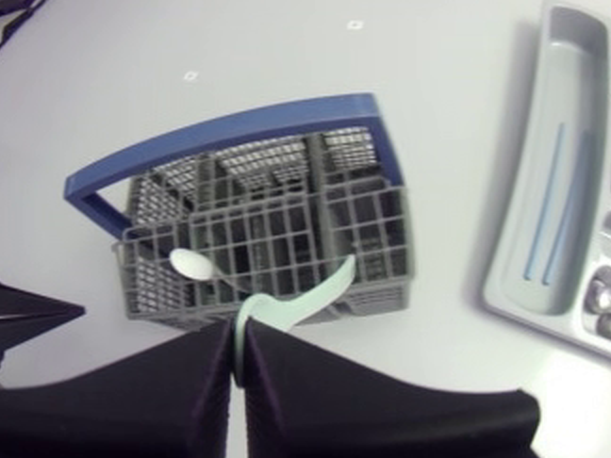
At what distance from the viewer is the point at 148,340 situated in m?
0.428

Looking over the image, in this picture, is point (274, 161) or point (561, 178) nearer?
point (274, 161)

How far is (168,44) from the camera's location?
591 mm

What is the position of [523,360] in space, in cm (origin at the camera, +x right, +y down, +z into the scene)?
(19.8, 11.7, 33.6)

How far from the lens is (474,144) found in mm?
418

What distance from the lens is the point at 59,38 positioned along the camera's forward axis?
2.312 ft

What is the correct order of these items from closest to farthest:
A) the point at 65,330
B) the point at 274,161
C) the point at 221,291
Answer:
the point at 221,291
the point at 274,161
the point at 65,330

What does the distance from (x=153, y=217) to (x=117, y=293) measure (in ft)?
0.564

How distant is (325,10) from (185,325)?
0.445 metres

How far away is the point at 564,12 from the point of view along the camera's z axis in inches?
15.12

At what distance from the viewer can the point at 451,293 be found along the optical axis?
37.4cm

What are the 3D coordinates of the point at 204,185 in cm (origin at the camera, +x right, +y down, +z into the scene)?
(-7.9, -3.4, 32.9)

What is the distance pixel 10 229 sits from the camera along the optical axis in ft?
1.792

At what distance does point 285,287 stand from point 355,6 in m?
0.421

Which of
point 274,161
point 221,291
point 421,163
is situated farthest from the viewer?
point 421,163

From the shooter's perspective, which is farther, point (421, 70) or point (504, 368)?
point (421, 70)

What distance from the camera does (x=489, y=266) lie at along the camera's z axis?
1.223 feet

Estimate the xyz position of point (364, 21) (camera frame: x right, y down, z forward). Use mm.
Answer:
(84, -267, 510)

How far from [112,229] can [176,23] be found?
1.478 ft

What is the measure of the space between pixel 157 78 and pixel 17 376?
467 millimetres

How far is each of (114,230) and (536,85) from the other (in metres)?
0.407

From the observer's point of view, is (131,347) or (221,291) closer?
(221,291)

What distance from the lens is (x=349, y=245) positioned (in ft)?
0.938
